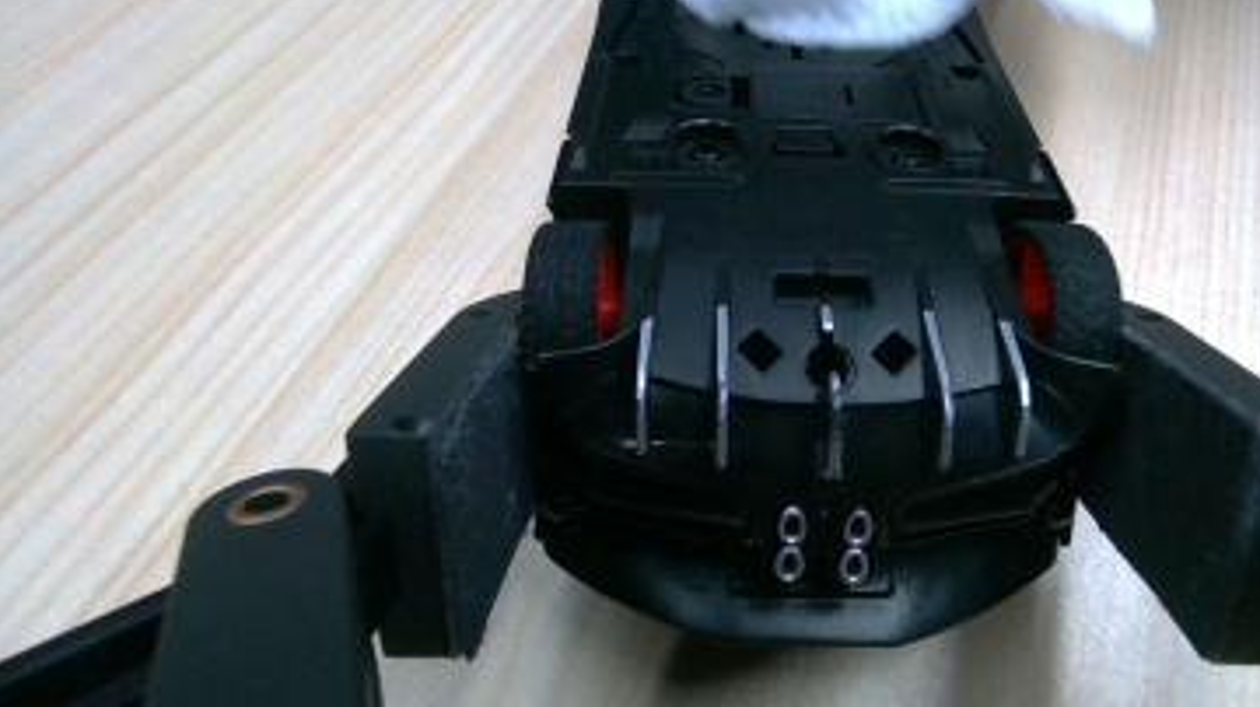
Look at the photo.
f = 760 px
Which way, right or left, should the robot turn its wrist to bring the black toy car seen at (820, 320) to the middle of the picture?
right
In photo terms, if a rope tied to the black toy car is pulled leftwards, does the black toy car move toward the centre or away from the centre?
toward the centre
